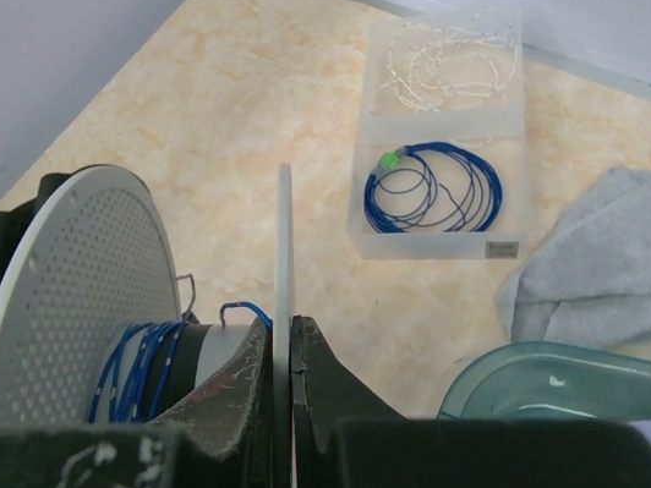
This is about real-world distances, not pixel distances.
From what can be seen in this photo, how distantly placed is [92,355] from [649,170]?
52.9 centimetres

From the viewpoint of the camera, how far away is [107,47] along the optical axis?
856mm

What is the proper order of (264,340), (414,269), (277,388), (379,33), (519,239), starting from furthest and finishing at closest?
1. (379,33)
2. (414,269)
3. (519,239)
4. (264,340)
5. (277,388)

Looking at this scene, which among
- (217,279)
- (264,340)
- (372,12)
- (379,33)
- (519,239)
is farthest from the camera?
(372,12)

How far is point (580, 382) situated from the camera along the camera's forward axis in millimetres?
414

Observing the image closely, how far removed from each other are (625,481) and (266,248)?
1.937 ft

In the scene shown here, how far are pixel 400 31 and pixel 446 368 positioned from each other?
414mm

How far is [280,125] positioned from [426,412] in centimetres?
40.0

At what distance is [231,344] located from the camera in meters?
0.18

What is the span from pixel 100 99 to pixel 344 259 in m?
0.50

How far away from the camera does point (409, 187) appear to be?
0.59m

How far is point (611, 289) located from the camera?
0.46m

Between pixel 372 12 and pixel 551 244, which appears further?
pixel 372 12

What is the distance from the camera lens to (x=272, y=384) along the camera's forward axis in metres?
0.10

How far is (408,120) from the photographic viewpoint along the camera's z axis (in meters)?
0.61

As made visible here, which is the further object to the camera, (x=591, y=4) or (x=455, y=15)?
(x=455, y=15)

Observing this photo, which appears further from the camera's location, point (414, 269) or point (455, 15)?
point (455, 15)

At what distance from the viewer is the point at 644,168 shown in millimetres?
537

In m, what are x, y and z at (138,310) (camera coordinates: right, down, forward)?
(-0.069, 0.024, 0.192)

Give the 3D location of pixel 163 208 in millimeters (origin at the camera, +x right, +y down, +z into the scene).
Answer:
(-213, -46, 687)

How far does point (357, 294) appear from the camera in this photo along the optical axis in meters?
0.56

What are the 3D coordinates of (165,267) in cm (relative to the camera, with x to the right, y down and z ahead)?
(-6.7, 1.0, 21.9)

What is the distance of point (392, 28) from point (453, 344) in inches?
15.72
